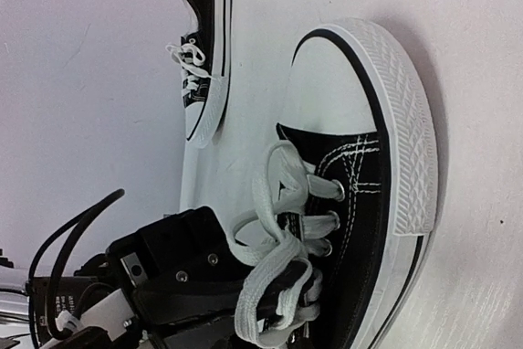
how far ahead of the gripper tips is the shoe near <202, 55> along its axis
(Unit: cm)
For the fingertips to be even with the shoe near <202, 55>, the arm must advance 36.8 centimetres.
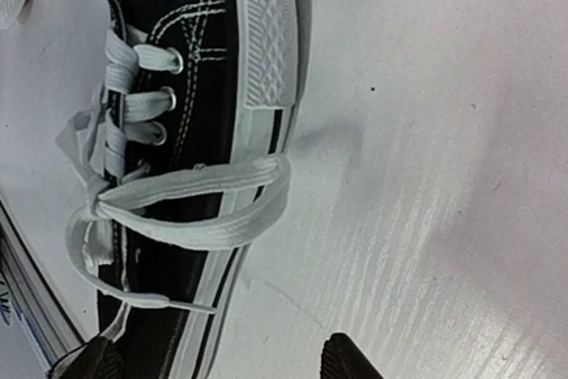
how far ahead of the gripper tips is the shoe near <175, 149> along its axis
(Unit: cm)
For the fingertips to be even with the shoe near <175, 149>, the arm must advance 8.6 centimetres.
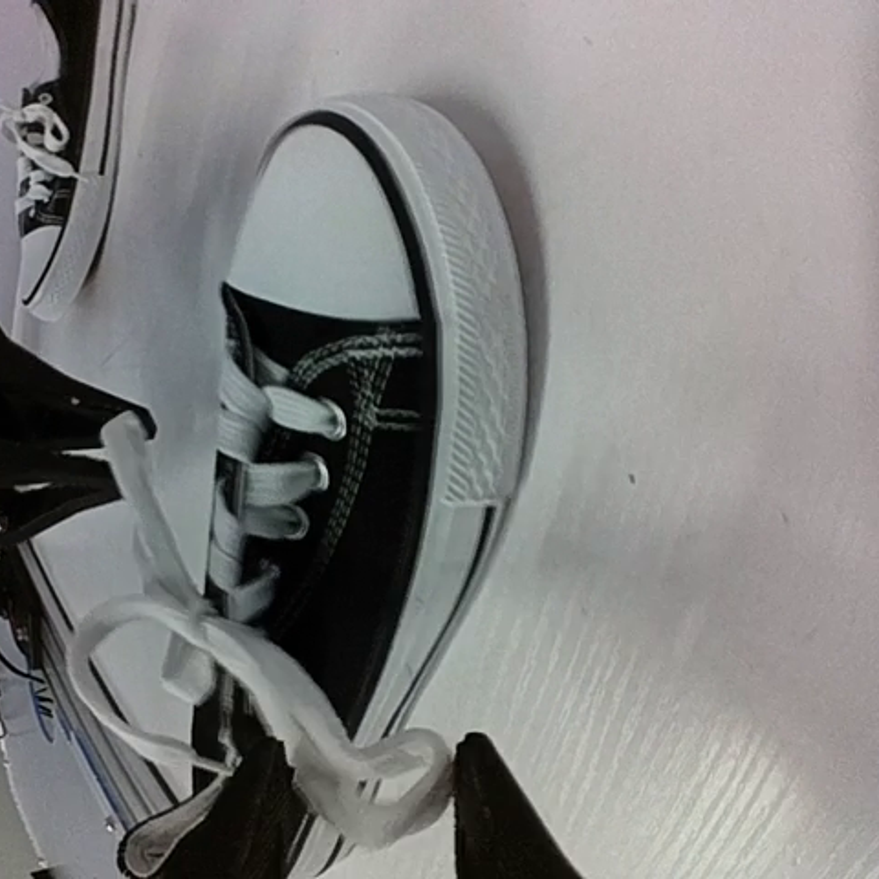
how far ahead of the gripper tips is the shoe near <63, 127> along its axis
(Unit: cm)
For the fingertips to be even with the shoe near <63, 127>, the arm must advance 33.0 centimetres.
